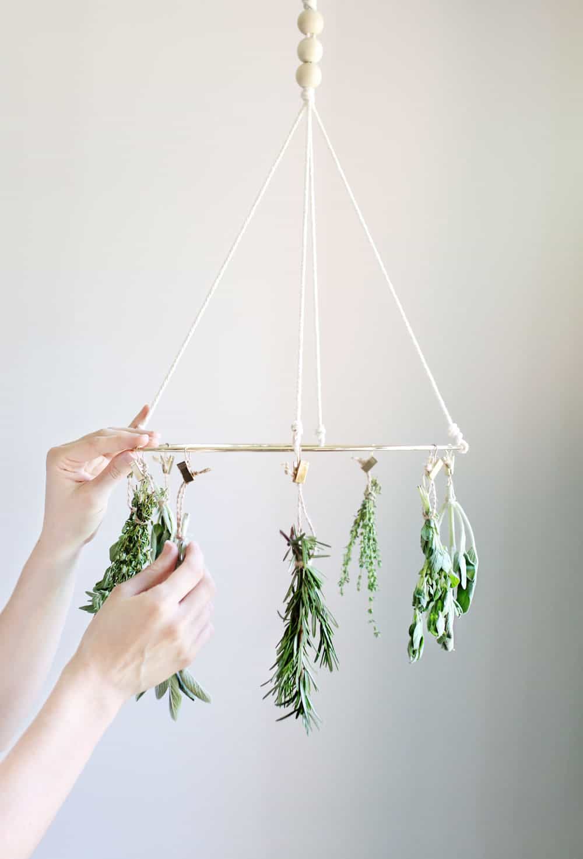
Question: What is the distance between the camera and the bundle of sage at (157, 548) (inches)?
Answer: 42.9 in.

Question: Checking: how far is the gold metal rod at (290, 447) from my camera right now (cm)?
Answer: 102.8 cm.

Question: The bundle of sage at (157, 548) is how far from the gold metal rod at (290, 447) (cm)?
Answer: 17.0 cm.

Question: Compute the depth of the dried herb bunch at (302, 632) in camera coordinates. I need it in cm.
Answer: 104.9 cm.

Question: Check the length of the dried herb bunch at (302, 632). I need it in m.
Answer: 0.178 m.

